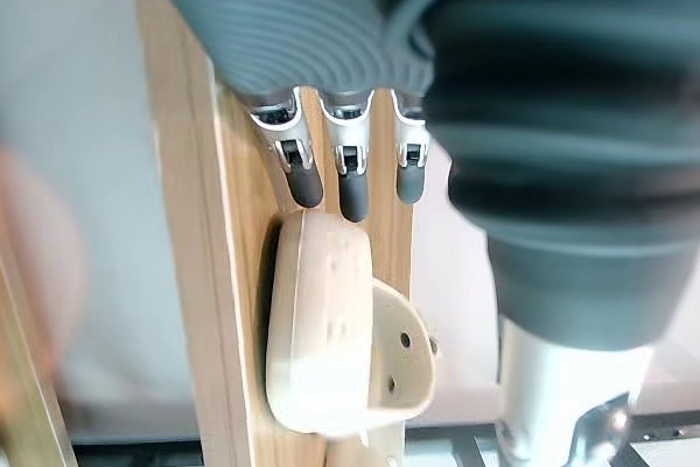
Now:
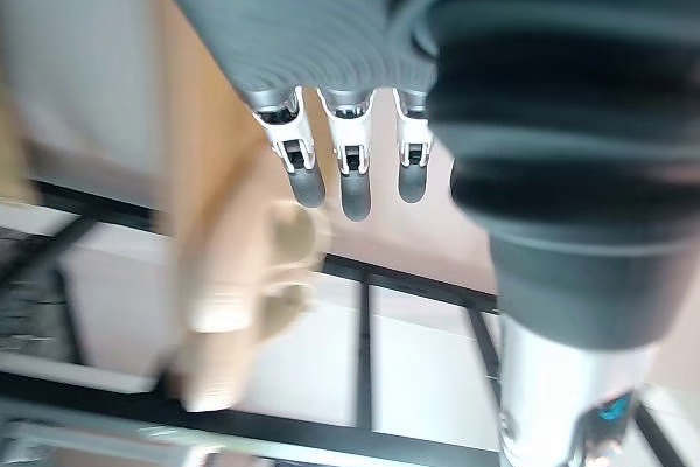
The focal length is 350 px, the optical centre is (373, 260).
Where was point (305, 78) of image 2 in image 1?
on the gripper
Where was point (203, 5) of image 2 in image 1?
on the gripper
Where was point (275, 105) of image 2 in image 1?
on the gripper
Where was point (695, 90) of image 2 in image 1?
on the gripper
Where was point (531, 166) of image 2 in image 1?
on the gripper
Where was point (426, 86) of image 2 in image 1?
on the gripper
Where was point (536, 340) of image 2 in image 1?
on the gripper
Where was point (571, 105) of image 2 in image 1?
on the gripper
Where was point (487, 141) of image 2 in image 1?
on the gripper
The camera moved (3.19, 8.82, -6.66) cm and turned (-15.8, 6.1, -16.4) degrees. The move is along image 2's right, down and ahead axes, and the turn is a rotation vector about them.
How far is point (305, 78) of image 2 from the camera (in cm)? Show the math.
Same point in image 1: it moves with the camera, so can't triangulate
Estimated depth ≈ 7.3 cm
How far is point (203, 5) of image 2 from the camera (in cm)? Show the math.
Same point in image 1: it moves with the camera, so can't triangulate
Estimated depth ≈ 6.0 cm
